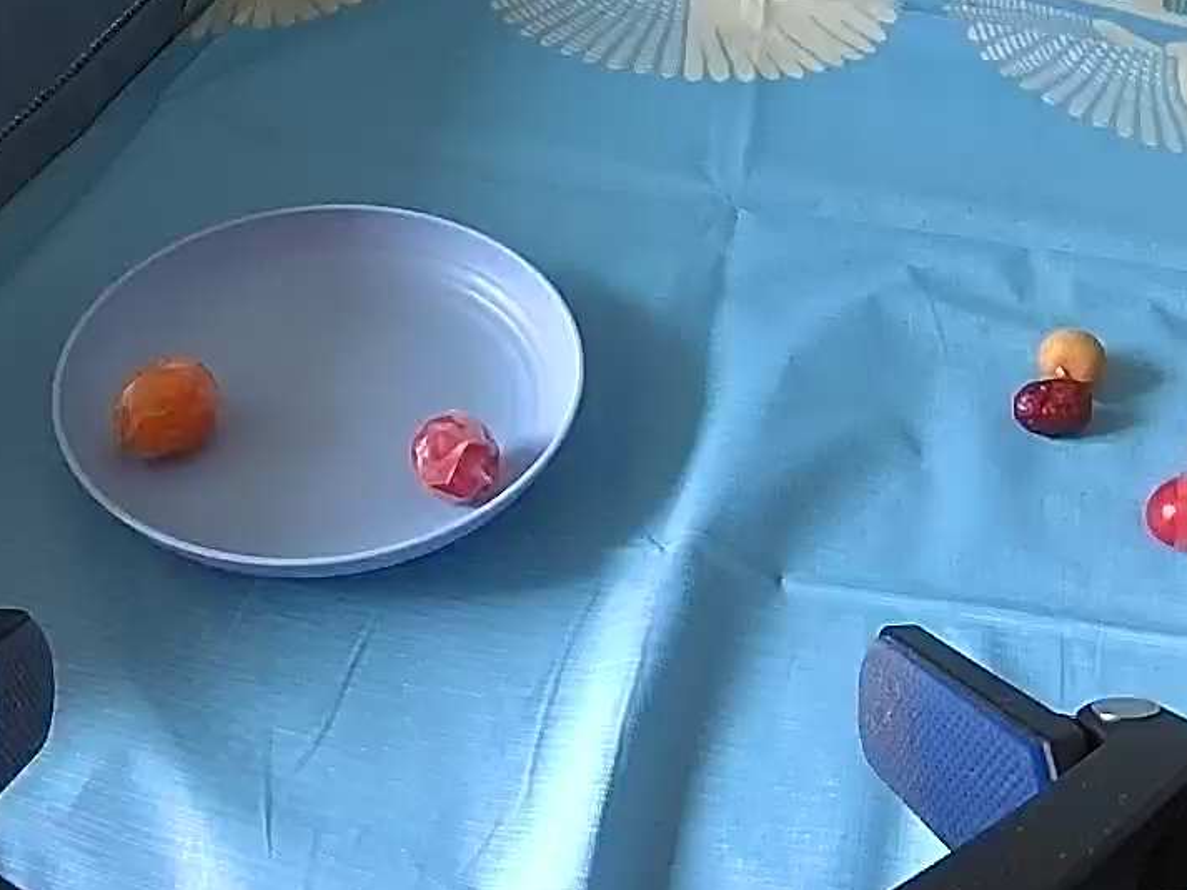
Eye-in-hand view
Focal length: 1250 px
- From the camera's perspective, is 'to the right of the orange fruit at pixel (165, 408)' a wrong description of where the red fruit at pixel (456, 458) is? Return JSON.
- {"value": "no"}
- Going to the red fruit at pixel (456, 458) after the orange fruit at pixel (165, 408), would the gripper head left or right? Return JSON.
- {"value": "right"}
